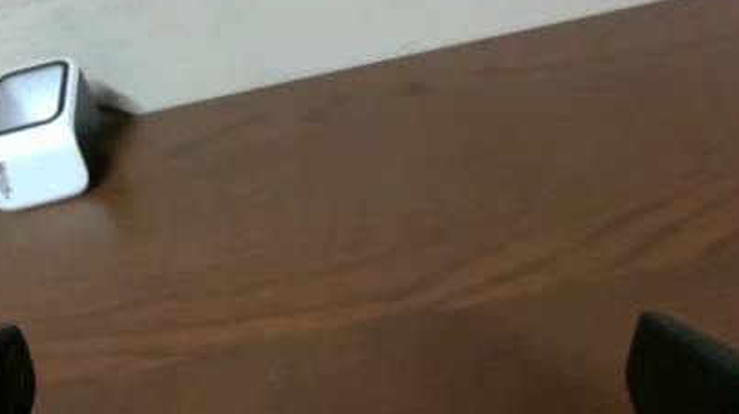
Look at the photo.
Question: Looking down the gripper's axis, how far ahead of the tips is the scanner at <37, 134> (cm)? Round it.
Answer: 37cm.

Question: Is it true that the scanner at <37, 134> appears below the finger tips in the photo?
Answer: No.

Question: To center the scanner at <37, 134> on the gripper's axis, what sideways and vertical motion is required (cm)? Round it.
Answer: Left 23cm, down 11cm.

